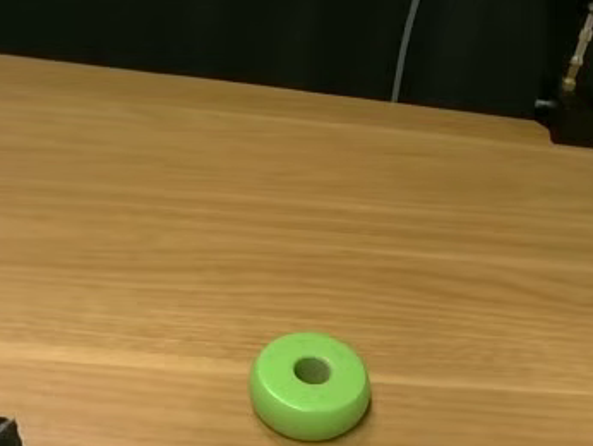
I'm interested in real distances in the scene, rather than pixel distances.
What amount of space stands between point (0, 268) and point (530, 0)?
1.710ft

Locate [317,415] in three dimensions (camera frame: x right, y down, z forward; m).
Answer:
(0.009, 0.078, 0.272)

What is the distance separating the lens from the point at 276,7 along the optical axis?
0.63 metres

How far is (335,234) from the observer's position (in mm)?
418

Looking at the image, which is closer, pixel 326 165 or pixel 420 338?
pixel 420 338

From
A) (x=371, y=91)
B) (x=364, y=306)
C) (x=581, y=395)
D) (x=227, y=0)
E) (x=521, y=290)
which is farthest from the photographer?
(x=371, y=91)

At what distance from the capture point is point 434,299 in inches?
14.73

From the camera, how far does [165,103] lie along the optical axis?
1.812 ft

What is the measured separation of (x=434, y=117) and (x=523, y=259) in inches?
8.51

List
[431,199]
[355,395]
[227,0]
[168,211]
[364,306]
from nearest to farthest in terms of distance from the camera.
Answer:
[355,395]
[364,306]
[168,211]
[431,199]
[227,0]

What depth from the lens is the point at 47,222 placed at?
39.2 centimetres

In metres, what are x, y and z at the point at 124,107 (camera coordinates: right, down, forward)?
(-0.135, -0.091, 0.536)

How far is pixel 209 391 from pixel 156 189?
177 mm

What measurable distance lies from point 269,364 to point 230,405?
26mm

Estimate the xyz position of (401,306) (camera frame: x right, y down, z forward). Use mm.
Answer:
(58, 46, 365)

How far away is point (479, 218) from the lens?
1.494 ft

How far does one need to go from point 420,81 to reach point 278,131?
0.20 m

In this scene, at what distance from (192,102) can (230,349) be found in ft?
0.95

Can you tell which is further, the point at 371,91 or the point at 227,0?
the point at 371,91

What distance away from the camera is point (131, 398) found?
0.29 m

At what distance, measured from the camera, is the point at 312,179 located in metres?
0.47

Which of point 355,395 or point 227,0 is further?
point 227,0

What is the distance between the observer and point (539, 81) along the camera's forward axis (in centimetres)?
66.8
